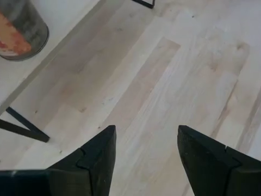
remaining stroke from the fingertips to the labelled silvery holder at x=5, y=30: 11 cm
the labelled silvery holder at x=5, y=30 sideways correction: left 14 cm
